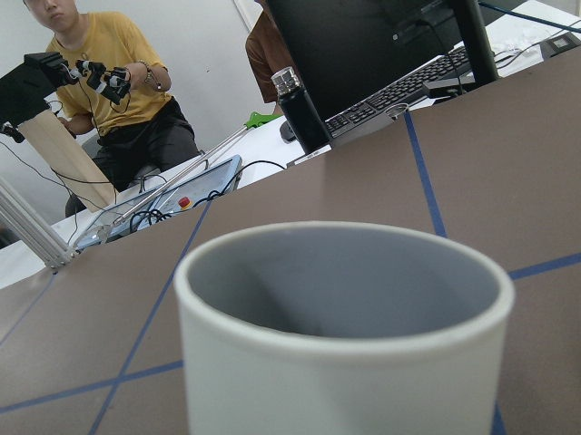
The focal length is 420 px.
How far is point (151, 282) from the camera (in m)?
0.672
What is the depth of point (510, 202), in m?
0.420
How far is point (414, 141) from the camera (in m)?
0.614
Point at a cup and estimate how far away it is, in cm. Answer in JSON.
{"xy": [325, 328], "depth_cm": 14.6}
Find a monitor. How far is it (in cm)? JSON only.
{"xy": [351, 47], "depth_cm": 72.2}
